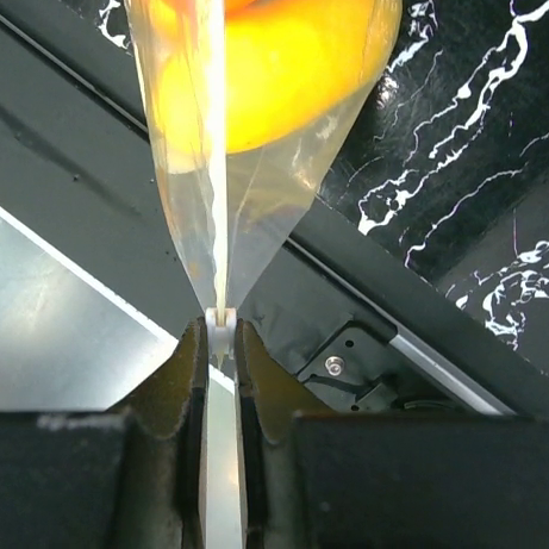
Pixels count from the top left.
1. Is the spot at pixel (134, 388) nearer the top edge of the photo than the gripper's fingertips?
no
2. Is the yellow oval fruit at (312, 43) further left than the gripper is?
no
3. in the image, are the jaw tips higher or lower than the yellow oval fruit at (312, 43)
lower
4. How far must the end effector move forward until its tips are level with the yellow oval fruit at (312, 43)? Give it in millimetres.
121
